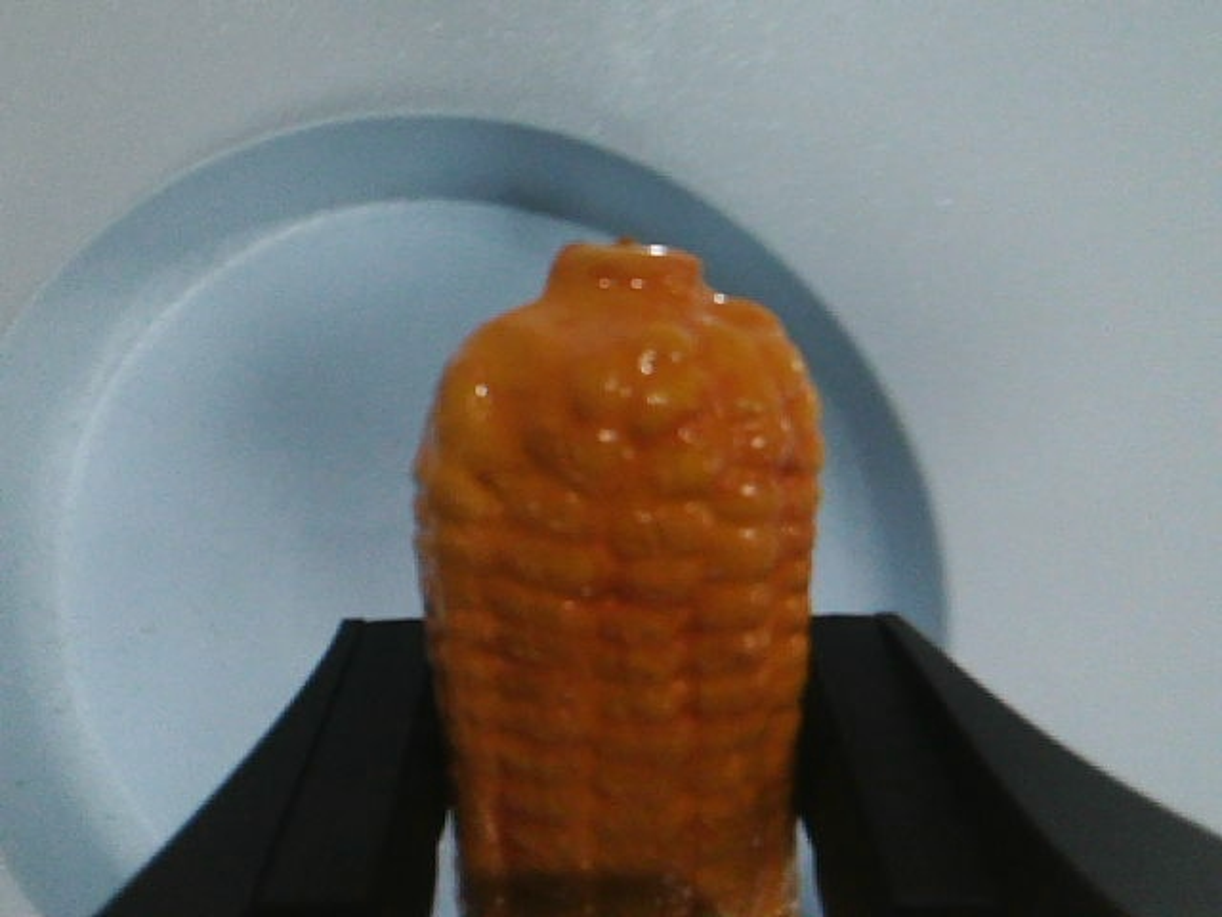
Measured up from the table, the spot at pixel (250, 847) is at 10.7 cm.
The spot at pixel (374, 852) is 10.7 cm above the table.
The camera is 18.2 cm above the table.
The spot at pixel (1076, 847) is 11.3 cm above the table.
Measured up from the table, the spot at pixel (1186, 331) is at 0.0 cm.
